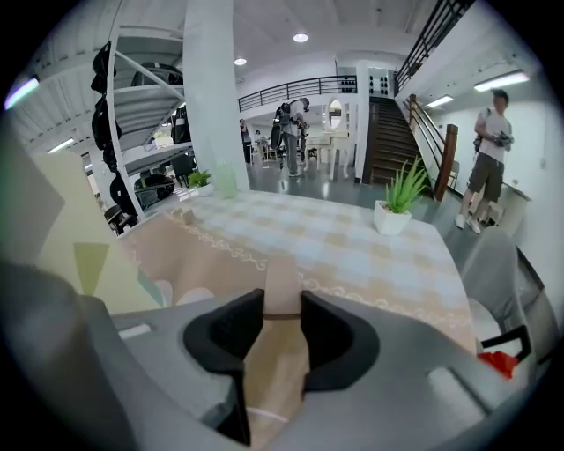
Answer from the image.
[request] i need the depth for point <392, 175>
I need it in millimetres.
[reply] 1881 millimetres.
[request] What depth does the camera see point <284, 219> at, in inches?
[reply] 10.6 inches.
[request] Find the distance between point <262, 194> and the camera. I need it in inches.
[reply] 16.2 inches.
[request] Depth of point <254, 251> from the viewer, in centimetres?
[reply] 19.8 centimetres.
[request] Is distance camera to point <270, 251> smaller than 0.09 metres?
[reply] Nope.
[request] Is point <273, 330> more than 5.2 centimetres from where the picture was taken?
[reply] Yep.
